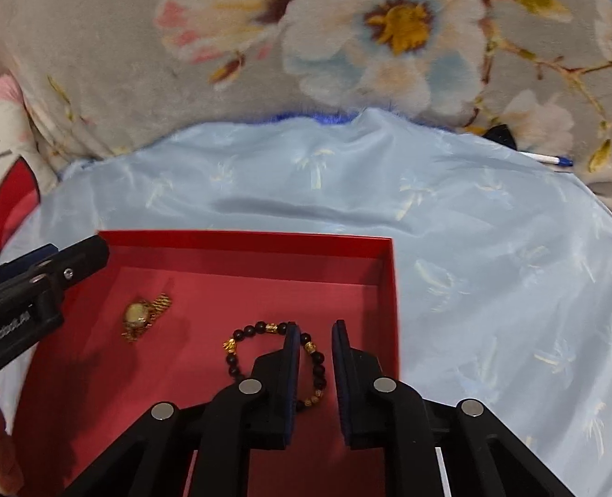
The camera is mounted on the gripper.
Query: depth of pixel (x=478, y=432)
(A) 8.4 centimetres
(B) 5.2 centimetres
(C) 13.5 centimetres
Result: B
Query: depth of pixel (x=466, y=271)
(A) 4.6 centimetres
(B) 9.5 centimetres
(C) 19.4 centimetres
Result: C
Query: depth of pixel (x=185, y=282)
(A) 11.2 centimetres
(B) 21.7 centimetres
Result: B
